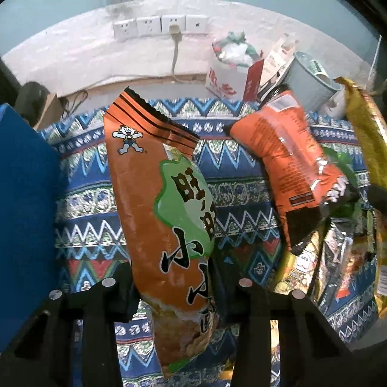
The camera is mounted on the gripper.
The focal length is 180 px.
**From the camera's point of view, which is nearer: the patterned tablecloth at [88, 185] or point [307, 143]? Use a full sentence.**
Measured from the camera, the closer of the patterned tablecloth at [88, 185] and point [307, 143] is point [307, 143].

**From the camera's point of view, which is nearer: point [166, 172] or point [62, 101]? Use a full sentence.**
Measured from the camera, the closer of point [166, 172] and point [62, 101] is point [166, 172].

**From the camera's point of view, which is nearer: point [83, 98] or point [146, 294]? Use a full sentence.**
Measured from the camera, the closer of point [83, 98] and point [146, 294] is point [146, 294].

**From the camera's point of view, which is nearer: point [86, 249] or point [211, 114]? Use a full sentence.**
Measured from the camera, the closer of point [86, 249] and point [211, 114] is point [86, 249].

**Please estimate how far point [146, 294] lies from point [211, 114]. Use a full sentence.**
Between point [146, 294] and point [211, 114], the distance is 197 mm.

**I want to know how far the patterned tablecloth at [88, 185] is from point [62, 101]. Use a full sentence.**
The straight-line distance between the patterned tablecloth at [88, 185] and point [62, 101] is 826 mm.

